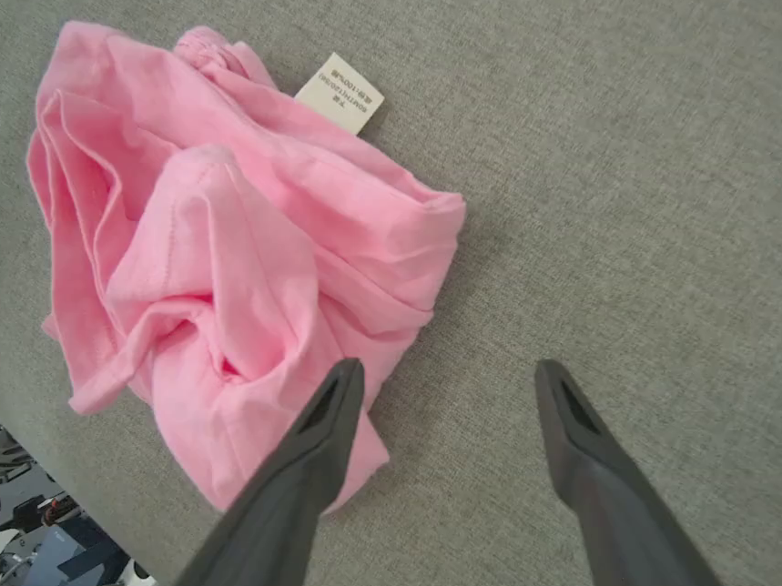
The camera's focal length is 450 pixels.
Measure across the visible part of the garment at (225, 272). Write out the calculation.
Real span ≈ 15.4 cm
Endpoints: (42, 213), (416, 334)
Span in the image = √((416 - 42)² + (334 - 213)²) = 393 px
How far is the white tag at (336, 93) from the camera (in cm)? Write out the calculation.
Real span ≈ 2.7 cm
Endpoints: (314, 75), (367, 119)
Span in the image = √((367 - 314)² + (119 - 75)²) = 69 px
Distance from the camera = focal length · real span / span in the image = 450 · 2.7 / 69 = 17.6 cm
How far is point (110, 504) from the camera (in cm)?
22.8
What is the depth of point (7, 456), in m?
0.475
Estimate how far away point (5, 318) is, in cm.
24.1
